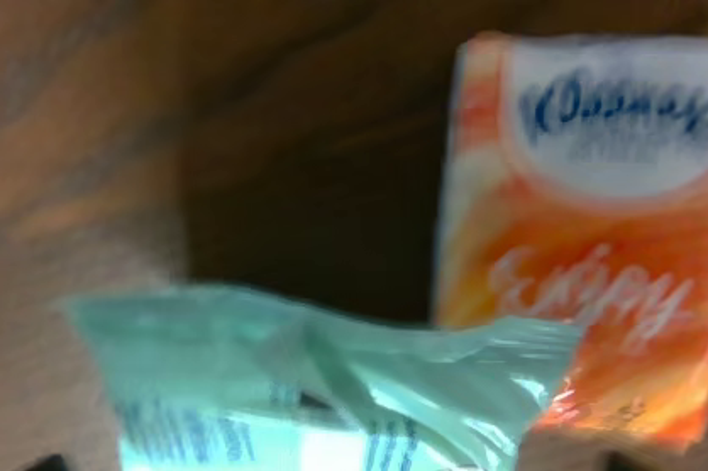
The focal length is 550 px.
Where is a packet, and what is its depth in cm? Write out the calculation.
Location: (615, 136)
Opposite edges: (568, 427), (634, 39)
Apparent size = sqrt((634 - 568)**2 + (427 - 39)**2) = 394 px
Physical size ~ 6.6 cm
Distance from the camera = focal length * physical size / apparent size = 550 * 6.6 / 394 = 9.2 cm
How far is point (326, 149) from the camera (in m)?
0.121
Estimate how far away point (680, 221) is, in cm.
8.6
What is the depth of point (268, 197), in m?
0.124
